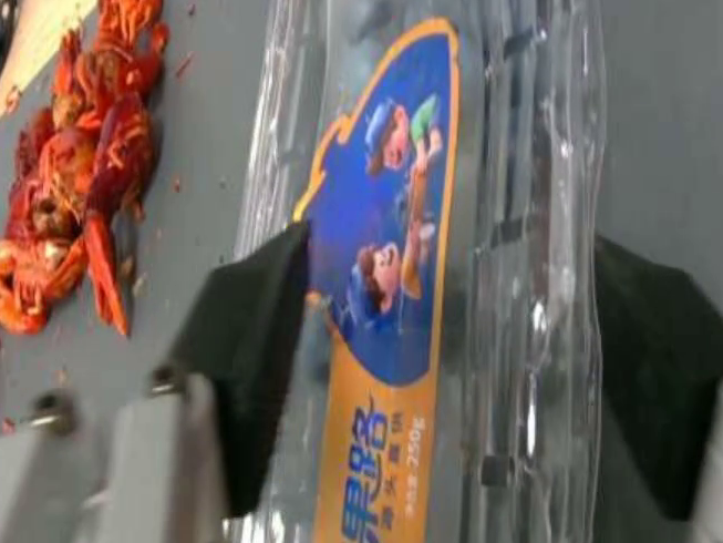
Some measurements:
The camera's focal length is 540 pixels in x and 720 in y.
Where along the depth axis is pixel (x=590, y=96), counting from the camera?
about 0.139 m
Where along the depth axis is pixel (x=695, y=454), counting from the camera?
about 0.084 m
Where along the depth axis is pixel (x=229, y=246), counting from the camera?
about 0.234 m
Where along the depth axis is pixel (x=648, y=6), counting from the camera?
about 0.138 m
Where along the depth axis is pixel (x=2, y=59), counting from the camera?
about 0.616 m
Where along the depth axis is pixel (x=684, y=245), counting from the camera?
about 0.119 m
